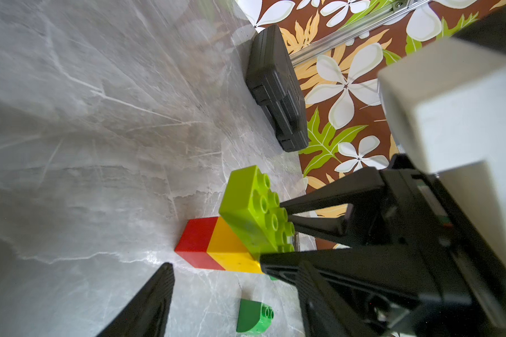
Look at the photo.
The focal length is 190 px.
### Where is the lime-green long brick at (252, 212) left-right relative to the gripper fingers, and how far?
9 millimetres right.

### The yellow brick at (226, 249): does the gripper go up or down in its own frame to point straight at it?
Down.

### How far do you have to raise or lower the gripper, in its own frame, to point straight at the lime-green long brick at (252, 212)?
24 millimetres up.

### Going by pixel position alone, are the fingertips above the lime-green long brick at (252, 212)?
No.

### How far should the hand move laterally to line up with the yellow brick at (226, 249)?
6 millimetres left.

